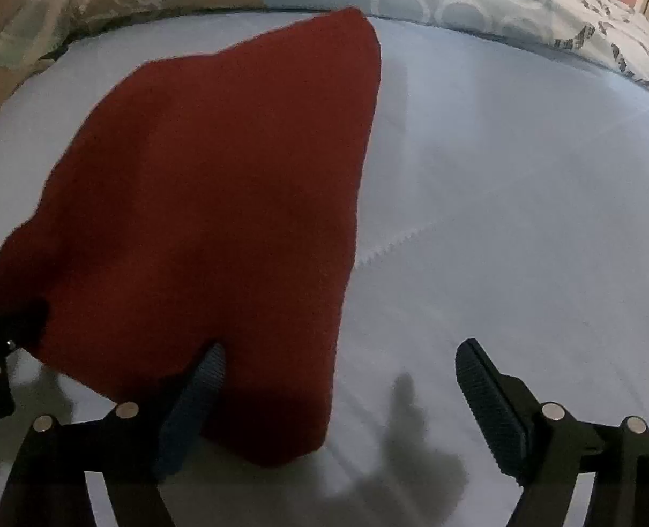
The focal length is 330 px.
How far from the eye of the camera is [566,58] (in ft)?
1.162

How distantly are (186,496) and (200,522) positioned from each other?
0.047 ft

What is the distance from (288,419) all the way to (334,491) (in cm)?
4.4

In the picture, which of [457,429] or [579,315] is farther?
[579,315]

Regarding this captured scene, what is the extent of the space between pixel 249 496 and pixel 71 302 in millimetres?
122

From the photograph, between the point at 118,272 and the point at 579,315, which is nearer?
the point at 118,272

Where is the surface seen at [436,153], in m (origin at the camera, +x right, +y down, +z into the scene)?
(0.084, -0.083, 0.232)

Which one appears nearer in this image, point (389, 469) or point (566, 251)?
point (389, 469)

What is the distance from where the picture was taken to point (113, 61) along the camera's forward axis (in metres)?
0.382

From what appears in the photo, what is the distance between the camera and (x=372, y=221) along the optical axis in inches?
7.84

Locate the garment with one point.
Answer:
(220, 193)

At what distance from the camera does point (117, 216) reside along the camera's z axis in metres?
0.138

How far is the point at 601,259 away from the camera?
180 mm

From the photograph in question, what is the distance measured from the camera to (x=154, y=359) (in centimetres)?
12.0

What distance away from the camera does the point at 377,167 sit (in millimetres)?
224

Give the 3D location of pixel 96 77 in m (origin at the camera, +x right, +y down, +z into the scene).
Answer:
(-0.347, -0.275, 0.352)

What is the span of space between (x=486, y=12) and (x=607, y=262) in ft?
1.375

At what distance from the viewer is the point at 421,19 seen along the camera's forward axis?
0.393 meters
